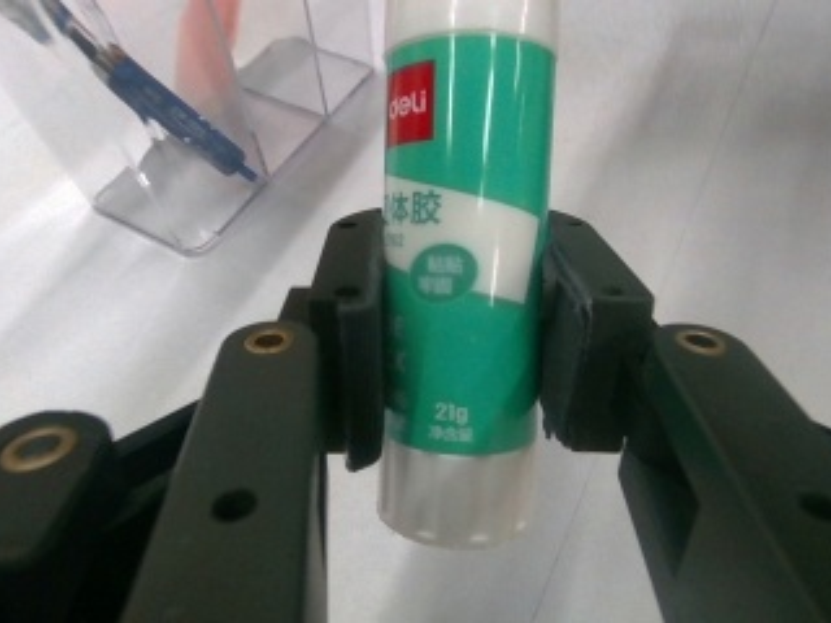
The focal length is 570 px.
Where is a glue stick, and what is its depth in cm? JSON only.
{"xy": [471, 48], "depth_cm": 8.8}
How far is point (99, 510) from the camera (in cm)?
5.9
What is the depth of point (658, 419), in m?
0.075
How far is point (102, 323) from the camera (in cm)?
19.1
